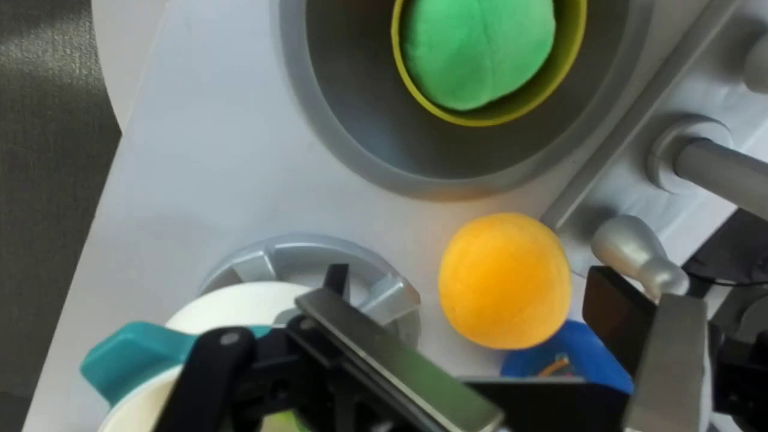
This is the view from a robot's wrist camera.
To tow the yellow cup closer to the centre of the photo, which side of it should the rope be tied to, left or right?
left

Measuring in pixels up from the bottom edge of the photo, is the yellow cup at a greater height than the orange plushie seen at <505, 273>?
yes

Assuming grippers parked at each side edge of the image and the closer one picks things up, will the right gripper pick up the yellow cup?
yes

